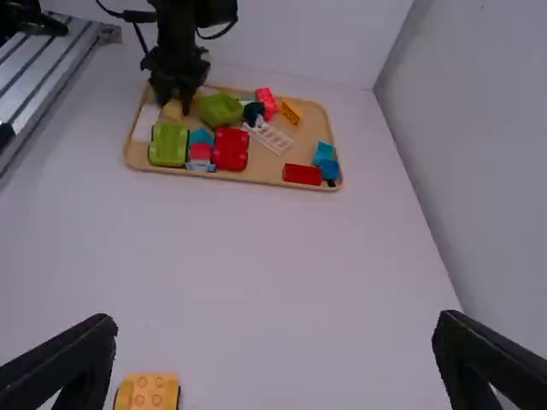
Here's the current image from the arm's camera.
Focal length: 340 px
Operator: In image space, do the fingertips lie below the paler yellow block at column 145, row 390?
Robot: no
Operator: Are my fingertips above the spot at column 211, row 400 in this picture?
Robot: yes
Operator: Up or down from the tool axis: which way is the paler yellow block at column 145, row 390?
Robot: down
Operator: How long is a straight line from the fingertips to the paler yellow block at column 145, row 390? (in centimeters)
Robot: 29.6 centimeters
